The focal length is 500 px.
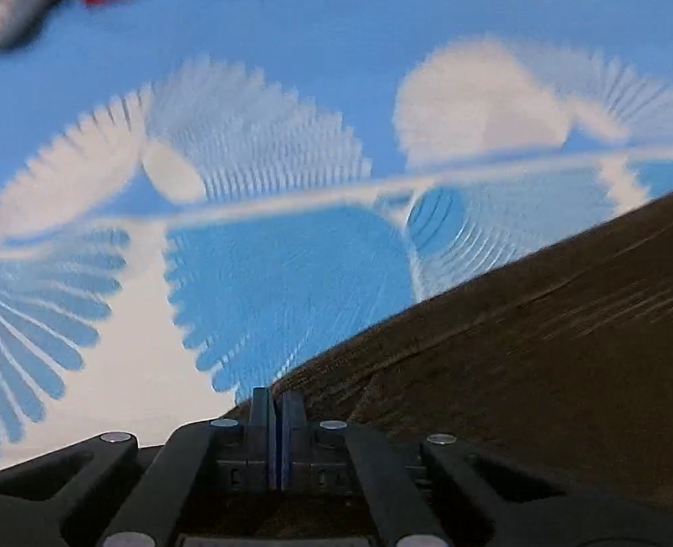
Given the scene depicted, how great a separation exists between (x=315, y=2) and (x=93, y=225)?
325 mm

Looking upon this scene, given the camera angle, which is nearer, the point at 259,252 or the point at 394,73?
the point at 259,252

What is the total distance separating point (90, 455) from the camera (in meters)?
0.08

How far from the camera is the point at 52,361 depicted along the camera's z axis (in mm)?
239

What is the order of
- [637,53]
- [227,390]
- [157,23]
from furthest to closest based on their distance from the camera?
1. [157,23]
2. [637,53]
3. [227,390]

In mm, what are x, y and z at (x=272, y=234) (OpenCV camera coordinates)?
(-36, -22, 282)

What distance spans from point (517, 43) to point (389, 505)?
1.424ft

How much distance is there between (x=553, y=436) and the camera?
7.16 inches

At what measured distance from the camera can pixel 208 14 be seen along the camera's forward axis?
1.512 ft

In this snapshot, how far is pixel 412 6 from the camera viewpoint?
44.5 cm

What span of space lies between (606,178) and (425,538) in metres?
0.30

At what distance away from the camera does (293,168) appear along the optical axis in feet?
1.02

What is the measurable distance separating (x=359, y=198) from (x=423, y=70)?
0.497ft

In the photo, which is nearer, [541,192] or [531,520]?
[531,520]

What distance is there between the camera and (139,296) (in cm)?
26.1

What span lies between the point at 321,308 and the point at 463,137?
0.525ft

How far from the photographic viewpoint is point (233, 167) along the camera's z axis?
0.32 m

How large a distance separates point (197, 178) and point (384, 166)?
120mm

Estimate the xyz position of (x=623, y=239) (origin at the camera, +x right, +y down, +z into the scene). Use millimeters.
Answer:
(149, -17, 228)

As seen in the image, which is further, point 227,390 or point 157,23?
point 157,23

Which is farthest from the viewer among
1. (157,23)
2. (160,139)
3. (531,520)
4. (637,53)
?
(157,23)

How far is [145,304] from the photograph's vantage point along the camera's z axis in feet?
0.85

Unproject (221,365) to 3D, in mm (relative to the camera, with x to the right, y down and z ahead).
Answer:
(-55, 45, 236)
